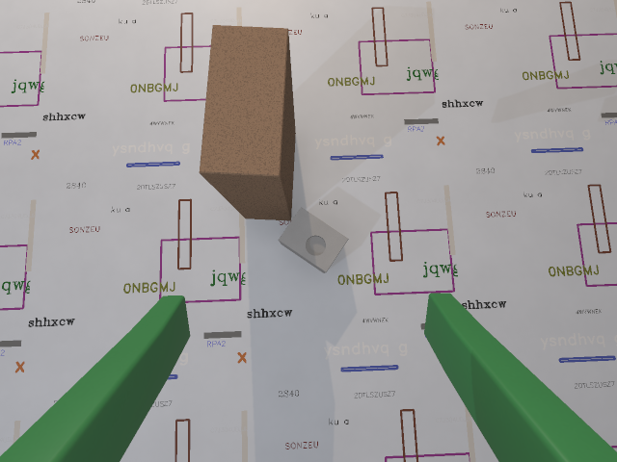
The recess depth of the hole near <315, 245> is 0.5 cm.
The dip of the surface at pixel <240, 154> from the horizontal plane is 0 deg.
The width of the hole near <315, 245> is 2.2 cm.
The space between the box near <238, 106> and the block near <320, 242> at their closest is 0.7 cm.
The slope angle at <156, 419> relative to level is 0 deg.
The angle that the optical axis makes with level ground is 82 deg.
